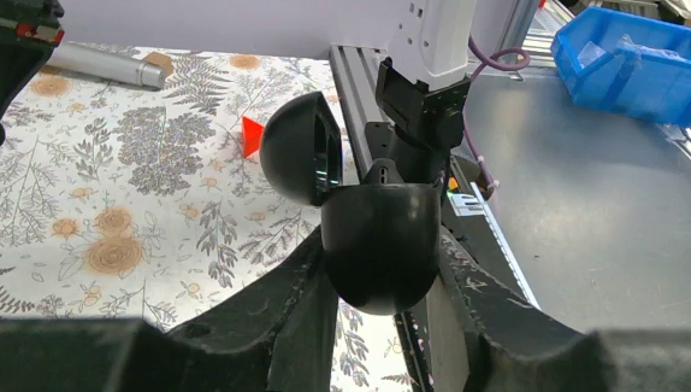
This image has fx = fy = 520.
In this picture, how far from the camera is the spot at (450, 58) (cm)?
44.3 centimeters
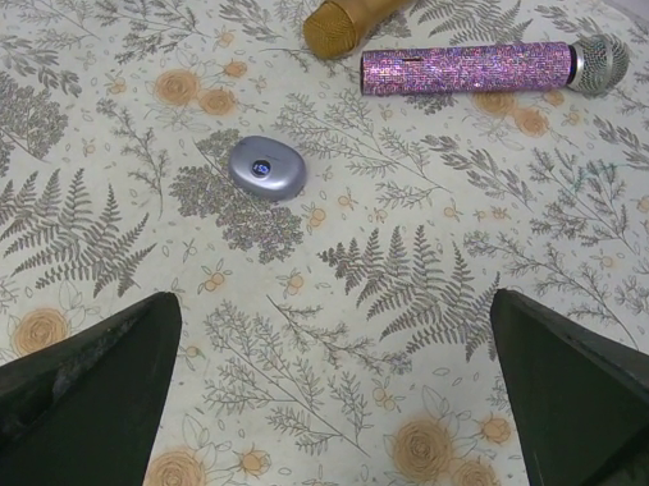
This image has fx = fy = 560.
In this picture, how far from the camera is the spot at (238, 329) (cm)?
41.7 centimeters
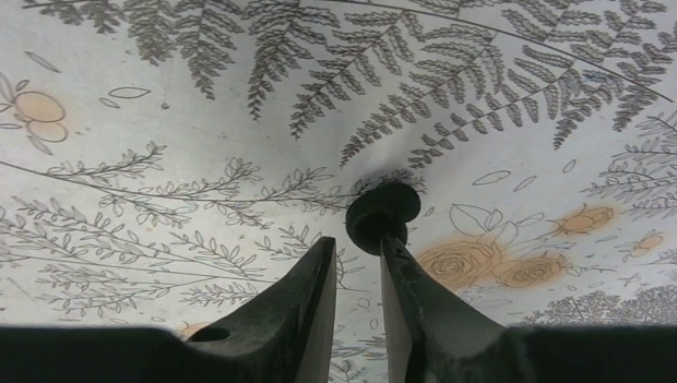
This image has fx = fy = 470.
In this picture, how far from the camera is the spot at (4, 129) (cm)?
12.0 centimeters
